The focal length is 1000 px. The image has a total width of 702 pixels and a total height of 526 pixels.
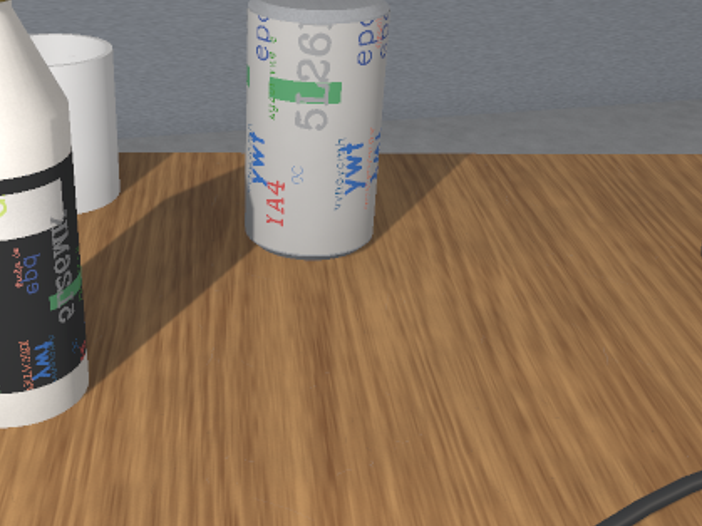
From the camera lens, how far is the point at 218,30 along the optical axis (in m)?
2.57

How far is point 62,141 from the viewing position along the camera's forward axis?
0.33 meters

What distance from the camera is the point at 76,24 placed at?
2.44 meters

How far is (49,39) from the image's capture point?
1.792 ft

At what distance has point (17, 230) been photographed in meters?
0.32

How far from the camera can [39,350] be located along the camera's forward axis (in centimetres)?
34.8

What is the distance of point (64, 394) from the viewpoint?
14.34 inches

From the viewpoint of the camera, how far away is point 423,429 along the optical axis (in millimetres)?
374

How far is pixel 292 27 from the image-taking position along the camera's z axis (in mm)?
441
